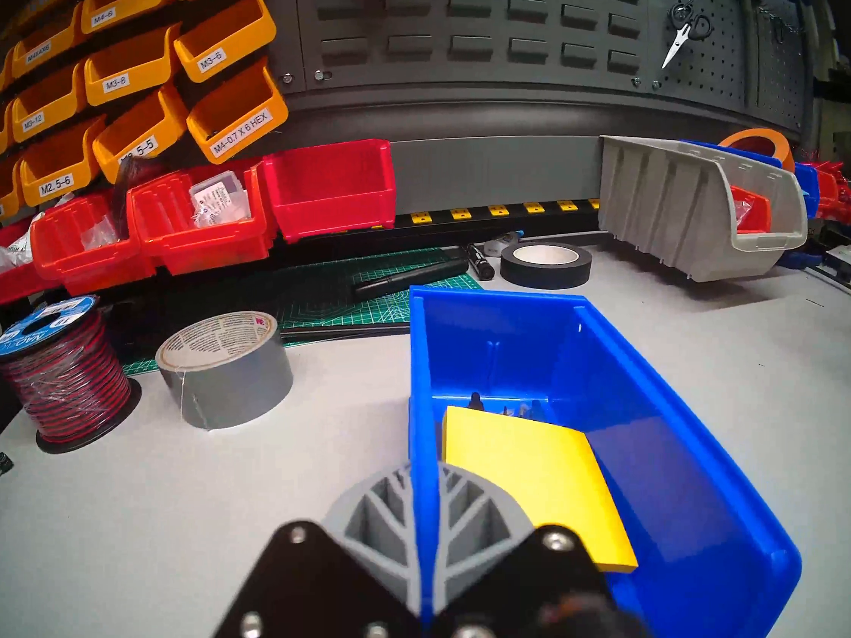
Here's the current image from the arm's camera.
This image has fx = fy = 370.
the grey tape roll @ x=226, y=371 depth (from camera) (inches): 8.9
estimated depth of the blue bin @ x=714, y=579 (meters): 0.102
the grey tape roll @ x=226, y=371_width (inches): 3.2
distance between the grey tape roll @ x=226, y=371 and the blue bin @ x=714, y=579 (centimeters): 26.5
